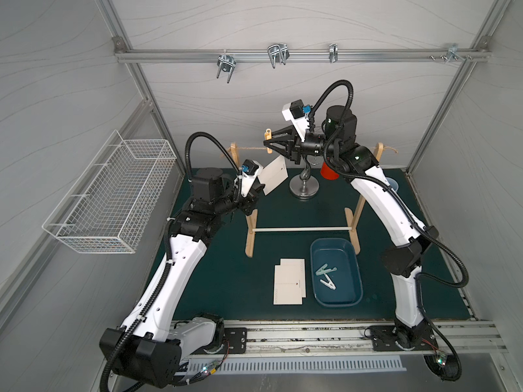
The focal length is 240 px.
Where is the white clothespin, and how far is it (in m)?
(329, 284), 0.856 m
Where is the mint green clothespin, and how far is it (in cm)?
(321, 271), 87.9 cm
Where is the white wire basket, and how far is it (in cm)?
(114, 210), 69.0 cm
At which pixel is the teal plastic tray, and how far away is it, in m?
(339, 253), 0.941 m
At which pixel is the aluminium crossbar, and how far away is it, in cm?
(454, 54), 78.6 cm
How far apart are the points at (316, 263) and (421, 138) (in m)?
0.778
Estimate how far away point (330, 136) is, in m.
0.554
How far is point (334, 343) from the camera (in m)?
0.751
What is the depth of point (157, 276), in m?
0.433
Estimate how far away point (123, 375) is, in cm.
40.2
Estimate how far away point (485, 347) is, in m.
0.748
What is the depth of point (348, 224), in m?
1.024
